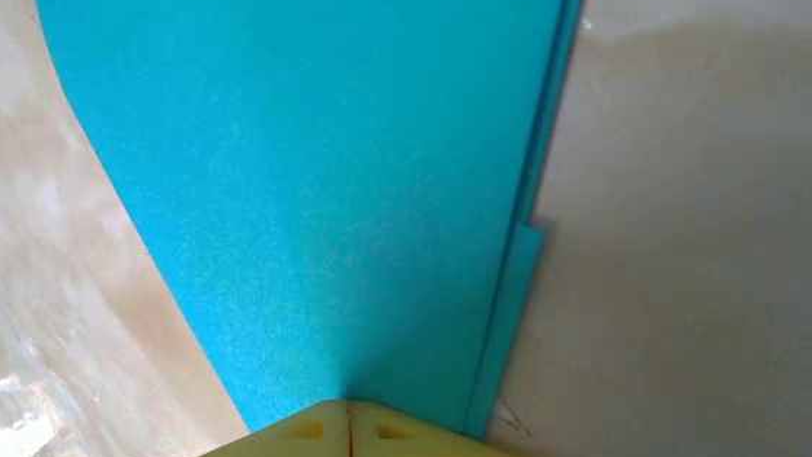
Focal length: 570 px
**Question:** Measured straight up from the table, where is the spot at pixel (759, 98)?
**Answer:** ~0.0 inches

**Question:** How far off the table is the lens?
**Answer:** ~2.3 inches

